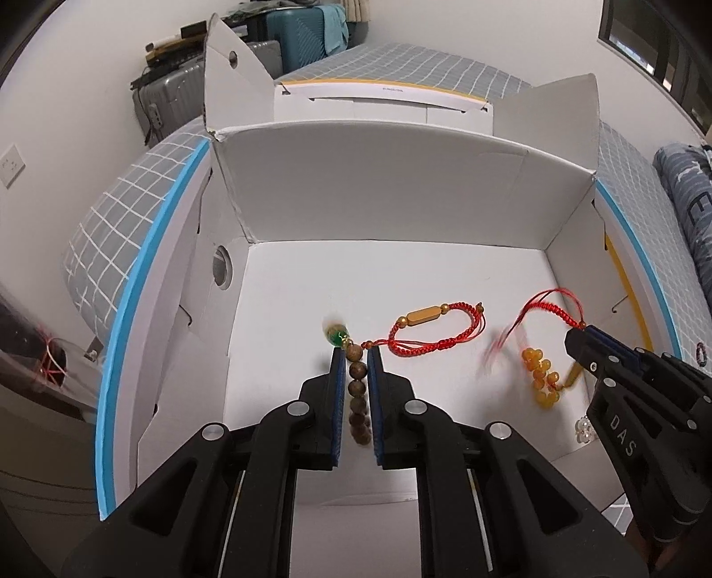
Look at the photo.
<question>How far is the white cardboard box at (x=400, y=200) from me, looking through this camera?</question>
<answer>Approx. 21.2 cm</answer>
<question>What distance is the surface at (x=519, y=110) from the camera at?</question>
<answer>Approx. 26.9 cm</answer>
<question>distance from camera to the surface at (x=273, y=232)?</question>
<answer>Approx. 23.9 cm</answer>
